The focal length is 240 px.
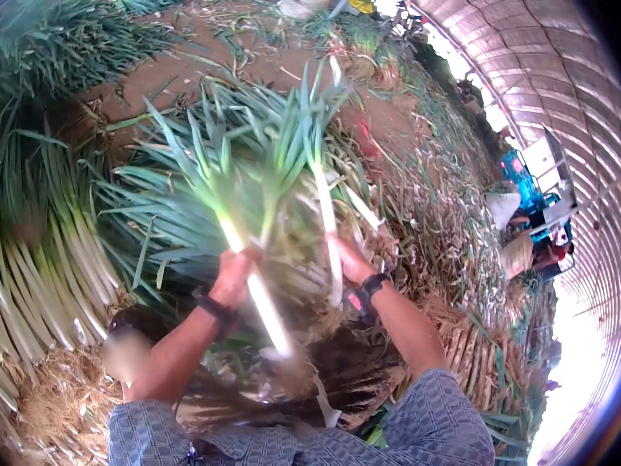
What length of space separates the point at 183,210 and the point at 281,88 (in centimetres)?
106.9

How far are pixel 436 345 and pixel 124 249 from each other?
88.6cm

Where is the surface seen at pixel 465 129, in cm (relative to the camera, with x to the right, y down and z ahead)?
(271.0, -170.0, 313.9)

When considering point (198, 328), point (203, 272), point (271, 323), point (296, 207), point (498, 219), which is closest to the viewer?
point (198, 328)

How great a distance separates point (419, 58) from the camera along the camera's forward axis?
2620 millimetres

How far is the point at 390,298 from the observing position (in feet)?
1.459

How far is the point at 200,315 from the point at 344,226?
1.887ft

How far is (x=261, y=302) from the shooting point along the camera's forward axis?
1.234 ft

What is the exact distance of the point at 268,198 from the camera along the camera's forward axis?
0.730 meters

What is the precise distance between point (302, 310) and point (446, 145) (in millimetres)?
2491

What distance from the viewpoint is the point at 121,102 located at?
2.360 ft

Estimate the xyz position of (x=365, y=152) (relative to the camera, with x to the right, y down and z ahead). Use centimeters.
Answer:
(33.8, -47.5, 134.7)

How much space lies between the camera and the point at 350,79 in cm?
162.3

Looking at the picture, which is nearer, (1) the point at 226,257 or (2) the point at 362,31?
(1) the point at 226,257

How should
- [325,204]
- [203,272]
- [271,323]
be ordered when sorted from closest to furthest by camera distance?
[271,323]
[325,204]
[203,272]

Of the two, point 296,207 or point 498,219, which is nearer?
point 296,207

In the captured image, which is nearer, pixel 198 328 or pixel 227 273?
pixel 198 328

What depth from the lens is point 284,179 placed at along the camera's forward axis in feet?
2.418

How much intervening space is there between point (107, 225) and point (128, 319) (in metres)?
0.522

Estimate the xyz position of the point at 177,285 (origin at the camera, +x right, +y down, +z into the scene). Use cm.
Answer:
(-42.2, 17.5, 66.8)

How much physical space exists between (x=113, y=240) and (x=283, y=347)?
26.45 inches

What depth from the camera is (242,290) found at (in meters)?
0.385

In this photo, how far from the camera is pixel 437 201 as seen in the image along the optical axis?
1.671 metres
